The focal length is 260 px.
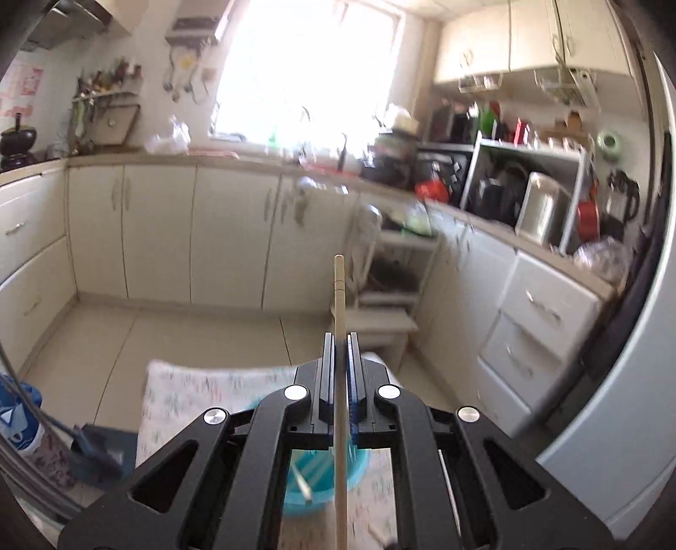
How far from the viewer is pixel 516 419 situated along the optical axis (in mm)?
655

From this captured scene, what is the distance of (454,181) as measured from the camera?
125.6 centimetres

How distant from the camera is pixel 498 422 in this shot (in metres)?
0.722

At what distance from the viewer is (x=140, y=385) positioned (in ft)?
2.359

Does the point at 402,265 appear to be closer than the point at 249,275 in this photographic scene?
No

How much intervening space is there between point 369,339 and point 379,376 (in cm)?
99.9

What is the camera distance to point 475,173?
114.6 cm

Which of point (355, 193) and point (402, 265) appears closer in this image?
point (355, 193)

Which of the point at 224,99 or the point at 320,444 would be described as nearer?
the point at 320,444

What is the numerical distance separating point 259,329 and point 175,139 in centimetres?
104.6

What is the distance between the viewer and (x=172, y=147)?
0.936m

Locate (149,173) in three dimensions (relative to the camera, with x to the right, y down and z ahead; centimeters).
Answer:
(-79.3, -43.2, 83.3)

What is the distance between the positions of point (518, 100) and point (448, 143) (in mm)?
601

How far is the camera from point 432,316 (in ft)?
3.858

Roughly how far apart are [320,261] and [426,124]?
1.257 m

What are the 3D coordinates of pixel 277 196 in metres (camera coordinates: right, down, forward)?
(-0.254, -0.339, 1.064)

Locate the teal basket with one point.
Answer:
(321, 478)

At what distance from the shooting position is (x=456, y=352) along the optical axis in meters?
1.009
